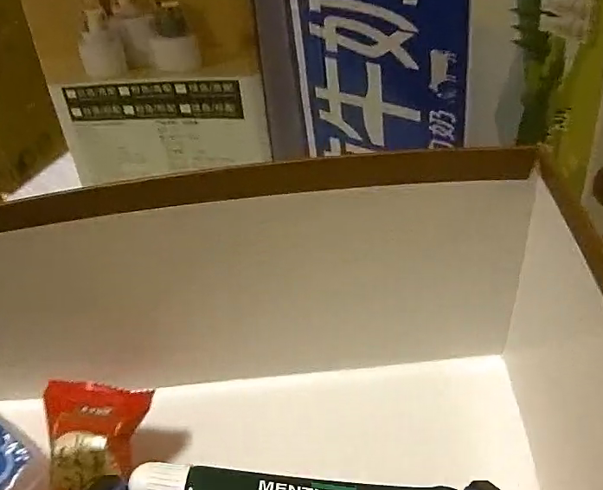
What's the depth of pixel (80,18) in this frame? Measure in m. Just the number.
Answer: 0.322
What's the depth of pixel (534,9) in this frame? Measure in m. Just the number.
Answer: 0.229
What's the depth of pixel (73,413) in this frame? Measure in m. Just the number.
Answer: 0.250
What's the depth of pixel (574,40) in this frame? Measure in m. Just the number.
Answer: 0.227
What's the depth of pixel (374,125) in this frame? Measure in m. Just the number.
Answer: 0.313
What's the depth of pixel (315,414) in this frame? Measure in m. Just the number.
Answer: 0.281
